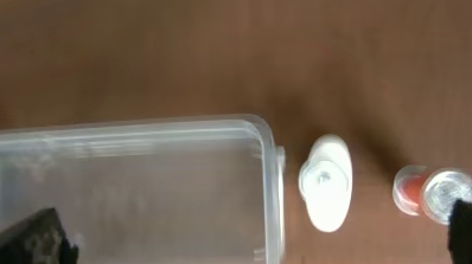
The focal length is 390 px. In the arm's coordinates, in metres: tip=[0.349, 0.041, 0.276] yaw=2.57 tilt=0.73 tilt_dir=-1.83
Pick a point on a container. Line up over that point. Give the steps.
Container: at (164, 191)
Spot straight below the gripper: (322, 202)
Gap right in the image ~ -0.162 m
Gap up in the image ~ 0.009 m
Image right, in the arm's axes = (cos(yaw), sin(yaw)) = (cos(2.57), sin(2.57)) = (-0.841, 0.541)
Image up, in the arm's axes = (-sin(yaw), cos(yaw)) = (-0.541, -0.841)
Move = gap right * image right + gap up * image up = -0.162 * (-0.841, 0.541) + 0.009 * (-0.541, -0.841) = (0.131, -0.095) m
New position = tip + move = (0.349, 0.041) + (0.131, -0.095) = (0.480, -0.054) m
Length of the move = sqrt(0.131**2 + (-0.095)**2) = 0.162 m
Already lined up (within 0.02 m)? 0.162 >= 0.02, so no
